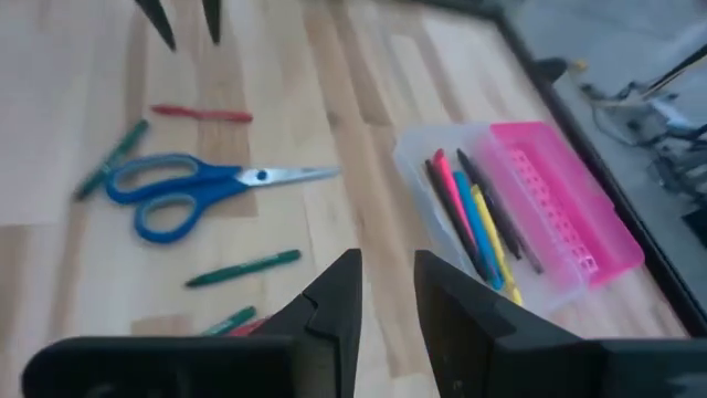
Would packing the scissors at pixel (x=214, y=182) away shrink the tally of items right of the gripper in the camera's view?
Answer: no
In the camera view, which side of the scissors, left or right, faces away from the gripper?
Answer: left
